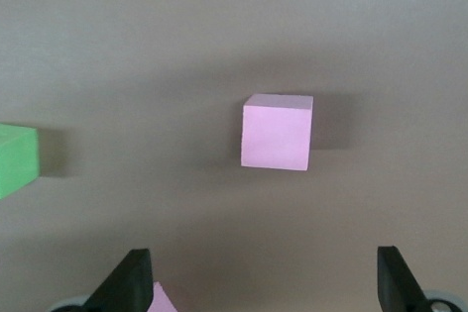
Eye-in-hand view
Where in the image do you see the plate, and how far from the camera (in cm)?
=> can't see any plate
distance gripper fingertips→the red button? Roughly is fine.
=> red button not visible
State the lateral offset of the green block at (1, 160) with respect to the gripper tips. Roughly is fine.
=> left: 29cm
